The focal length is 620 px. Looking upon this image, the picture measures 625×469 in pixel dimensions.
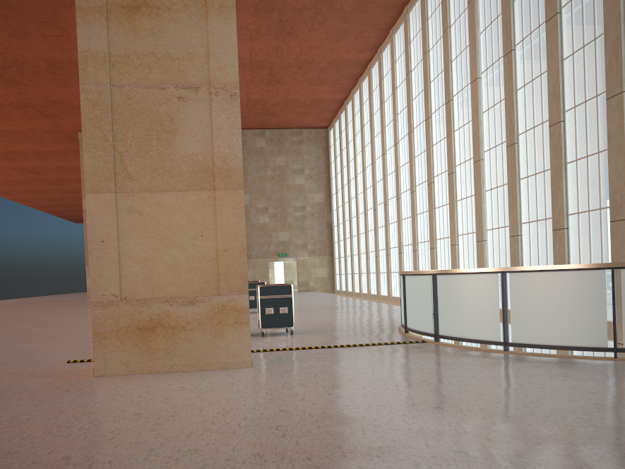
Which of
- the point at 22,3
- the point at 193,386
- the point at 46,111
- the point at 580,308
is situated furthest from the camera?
the point at 46,111

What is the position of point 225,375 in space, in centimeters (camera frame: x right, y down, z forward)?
(-160, 259, 1132)

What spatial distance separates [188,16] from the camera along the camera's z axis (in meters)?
12.6

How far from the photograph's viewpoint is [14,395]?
1015 centimetres

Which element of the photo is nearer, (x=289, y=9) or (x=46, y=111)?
(x=289, y=9)

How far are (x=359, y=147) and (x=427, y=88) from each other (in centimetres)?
1881

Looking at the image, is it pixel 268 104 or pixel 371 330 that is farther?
pixel 268 104

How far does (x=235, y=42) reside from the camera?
12618 mm

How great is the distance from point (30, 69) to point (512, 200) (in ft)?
121

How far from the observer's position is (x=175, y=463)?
592 centimetres

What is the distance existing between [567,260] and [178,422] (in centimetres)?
1640

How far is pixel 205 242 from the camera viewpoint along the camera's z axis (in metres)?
12.3

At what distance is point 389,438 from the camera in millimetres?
6531

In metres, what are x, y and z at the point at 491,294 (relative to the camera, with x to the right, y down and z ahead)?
(3.79, 1.28, 13.22)

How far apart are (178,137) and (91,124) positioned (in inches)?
64.5

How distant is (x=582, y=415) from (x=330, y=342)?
9.25 meters

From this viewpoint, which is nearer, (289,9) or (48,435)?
(48,435)

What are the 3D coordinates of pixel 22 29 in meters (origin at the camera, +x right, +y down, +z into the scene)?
(-17.50, -12.33, 38.91)

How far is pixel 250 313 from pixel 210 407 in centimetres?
2245

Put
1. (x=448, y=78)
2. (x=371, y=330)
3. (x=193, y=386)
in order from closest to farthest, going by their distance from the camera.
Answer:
(x=193, y=386), (x=371, y=330), (x=448, y=78)

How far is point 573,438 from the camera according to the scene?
20.5ft

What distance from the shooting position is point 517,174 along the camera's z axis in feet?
79.0

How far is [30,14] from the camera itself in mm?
36919
